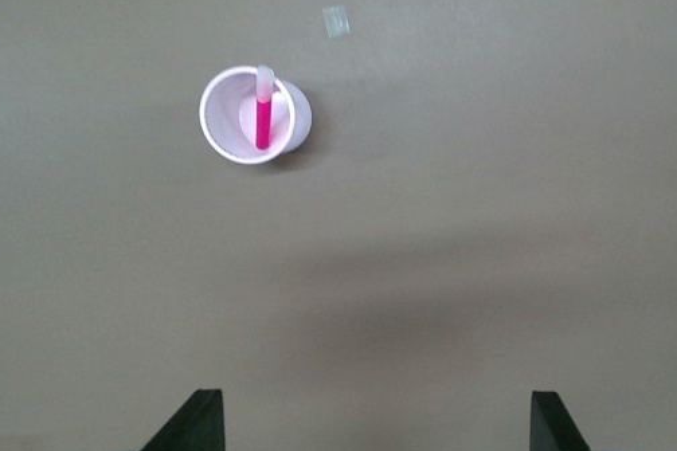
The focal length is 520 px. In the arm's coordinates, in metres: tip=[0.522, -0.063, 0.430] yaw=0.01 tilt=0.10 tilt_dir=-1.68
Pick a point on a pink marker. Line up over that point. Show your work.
Pink marker: pixel (263, 74)
Spot straight below the gripper: (407, 187)
Gap right in the image ≈ -0.125 m
Gap up in the image ≈ 0.122 m
Image right, in the arm's axes = (cos(yaw), sin(yaw)) = (cos(0.01), sin(0.01)) = (1.000, 0.010)
Image up, in the arm's axes = (-sin(yaw), cos(yaw)) = (-0.010, 1.000)
Move = gap right × image right + gap up × image up = -0.125 × (1.000, 0.010) + 0.122 × (-0.010, 1.000) = (-0.126, 0.121) m
Goal = tip + move = (0.522, -0.063) + (-0.126, 0.121) = (0.396, 0.058) m
Distance to move = √((-0.126)² + 0.121²) = 0.175 m
Lined up before moving (within 0.02 m)? 0.175 ≥ 0.02, so no
